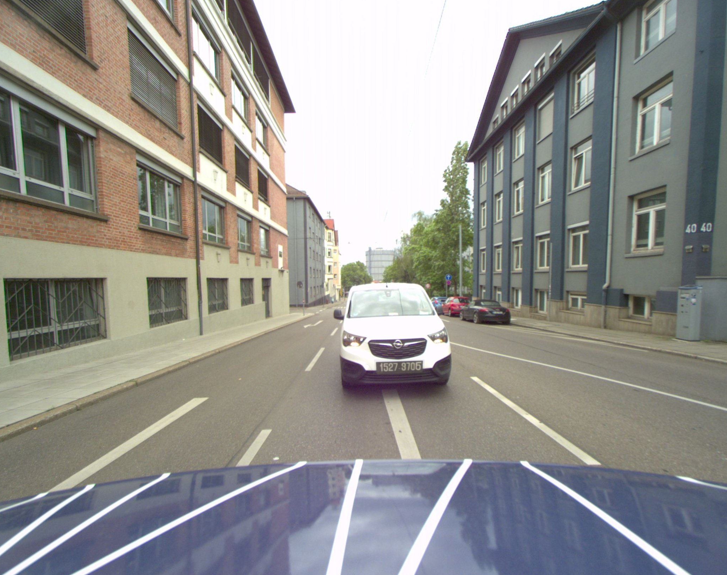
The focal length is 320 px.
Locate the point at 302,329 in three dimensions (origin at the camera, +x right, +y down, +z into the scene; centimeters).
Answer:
(-325, 223, 1691)

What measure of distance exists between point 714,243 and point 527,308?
1038cm

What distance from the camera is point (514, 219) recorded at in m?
22.2

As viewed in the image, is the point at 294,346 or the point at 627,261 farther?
the point at 627,261

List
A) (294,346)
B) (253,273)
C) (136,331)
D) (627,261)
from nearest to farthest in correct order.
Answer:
(136,331), (294,346), (627,261), (253,273)

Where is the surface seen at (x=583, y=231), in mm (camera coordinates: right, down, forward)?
(11298, -2821, 16771)

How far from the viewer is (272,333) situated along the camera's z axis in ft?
50.2

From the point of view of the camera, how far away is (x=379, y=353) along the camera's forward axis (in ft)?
15.1

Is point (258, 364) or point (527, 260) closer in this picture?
point (258, 364)

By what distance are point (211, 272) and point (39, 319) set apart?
755cm

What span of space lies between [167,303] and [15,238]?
17.2ft

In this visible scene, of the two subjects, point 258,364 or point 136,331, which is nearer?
point 258,364

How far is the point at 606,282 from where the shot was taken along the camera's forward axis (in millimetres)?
13732

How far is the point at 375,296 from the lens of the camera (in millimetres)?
6168

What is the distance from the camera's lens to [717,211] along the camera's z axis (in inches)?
397

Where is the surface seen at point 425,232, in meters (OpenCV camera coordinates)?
(9.48, -8.34, 49.75)

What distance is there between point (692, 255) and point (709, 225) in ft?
3.10

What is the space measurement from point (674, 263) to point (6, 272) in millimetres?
17679

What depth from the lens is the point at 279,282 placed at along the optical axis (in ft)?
83.5

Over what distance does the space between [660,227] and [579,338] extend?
6114 mm

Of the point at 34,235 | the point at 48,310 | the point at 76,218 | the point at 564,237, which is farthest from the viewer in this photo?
the point at 564,237

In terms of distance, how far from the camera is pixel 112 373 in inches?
278

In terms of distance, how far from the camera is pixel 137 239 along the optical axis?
9.41 meters
